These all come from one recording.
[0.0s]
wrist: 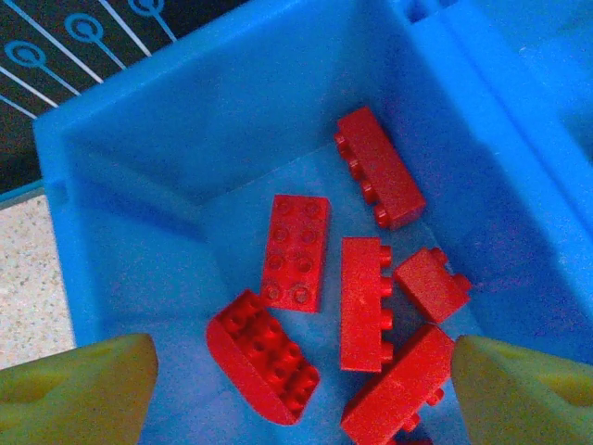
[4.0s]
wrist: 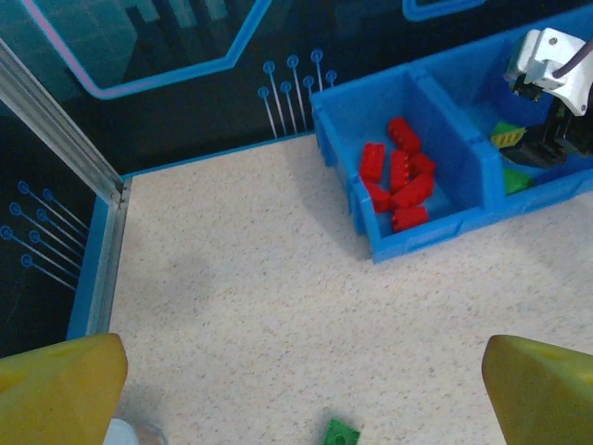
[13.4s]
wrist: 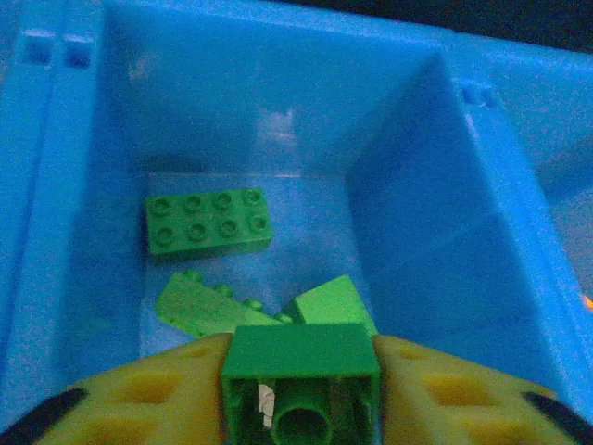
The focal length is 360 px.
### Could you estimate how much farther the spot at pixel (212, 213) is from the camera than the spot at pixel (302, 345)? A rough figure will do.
approx. 11 centimetres

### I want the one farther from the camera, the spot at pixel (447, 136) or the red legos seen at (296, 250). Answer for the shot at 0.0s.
the red legos seen at (296, 250)

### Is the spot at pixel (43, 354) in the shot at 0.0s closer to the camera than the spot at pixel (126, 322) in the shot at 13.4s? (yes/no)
no

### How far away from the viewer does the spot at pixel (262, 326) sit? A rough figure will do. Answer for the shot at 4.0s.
approx. 45 centimetres

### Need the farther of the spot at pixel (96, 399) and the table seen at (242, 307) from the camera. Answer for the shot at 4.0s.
the table seen at (242, 307)

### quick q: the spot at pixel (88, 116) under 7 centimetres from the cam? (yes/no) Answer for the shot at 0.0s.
no

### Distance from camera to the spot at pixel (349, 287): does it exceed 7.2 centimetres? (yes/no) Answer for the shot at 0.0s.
yes

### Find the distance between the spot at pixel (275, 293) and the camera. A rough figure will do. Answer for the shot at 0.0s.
approx. 19 centimetres

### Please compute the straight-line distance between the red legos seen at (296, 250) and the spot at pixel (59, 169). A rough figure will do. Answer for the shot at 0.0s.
approx. 12 centimetres

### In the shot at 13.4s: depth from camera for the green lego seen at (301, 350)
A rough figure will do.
approx. 8 centimetres

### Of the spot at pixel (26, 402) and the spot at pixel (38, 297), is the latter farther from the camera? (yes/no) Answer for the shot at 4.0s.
yes

